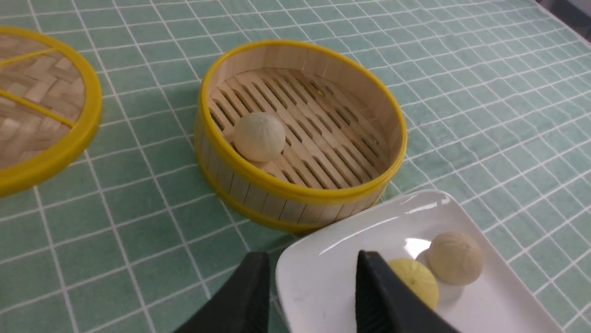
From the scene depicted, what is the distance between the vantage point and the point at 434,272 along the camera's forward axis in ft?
1.36

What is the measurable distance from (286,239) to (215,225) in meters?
0.07

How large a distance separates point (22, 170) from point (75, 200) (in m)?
0.05

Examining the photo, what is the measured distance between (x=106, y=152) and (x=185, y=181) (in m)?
0.08

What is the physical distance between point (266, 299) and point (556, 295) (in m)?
0.45

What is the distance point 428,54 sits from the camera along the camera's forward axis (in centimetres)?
68.7

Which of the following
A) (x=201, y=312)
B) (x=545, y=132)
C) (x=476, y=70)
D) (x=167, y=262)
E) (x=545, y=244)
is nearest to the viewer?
(x=201, y=312)

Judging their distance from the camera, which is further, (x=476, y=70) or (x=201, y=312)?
(x=476, y=70)

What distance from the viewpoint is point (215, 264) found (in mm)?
369

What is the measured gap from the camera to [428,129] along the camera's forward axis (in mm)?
567

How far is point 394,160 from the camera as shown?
42.8 cm

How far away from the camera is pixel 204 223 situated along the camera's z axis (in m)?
0.39

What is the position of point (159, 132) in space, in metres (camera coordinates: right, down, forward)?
(-0.147, -0.042, 0.445)

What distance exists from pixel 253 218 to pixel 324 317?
11.2 cm

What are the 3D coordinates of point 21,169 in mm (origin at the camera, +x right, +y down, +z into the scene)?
(-239, -2, 361)

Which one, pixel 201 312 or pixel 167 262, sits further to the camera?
pixel 167 262

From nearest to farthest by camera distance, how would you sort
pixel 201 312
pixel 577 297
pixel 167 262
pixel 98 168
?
pixel 201 312 < pixel 167 262 < pixel 98 168 < pixel 577 297

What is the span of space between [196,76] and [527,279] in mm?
444

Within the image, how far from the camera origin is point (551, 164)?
58.6cm

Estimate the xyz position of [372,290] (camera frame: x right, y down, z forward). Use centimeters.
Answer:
(1.6, 2.6, 9.2)

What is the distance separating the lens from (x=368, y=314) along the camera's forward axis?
0.321 feet

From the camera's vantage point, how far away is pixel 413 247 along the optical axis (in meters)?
0.43

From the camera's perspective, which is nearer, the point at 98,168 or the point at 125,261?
the point at 125,261
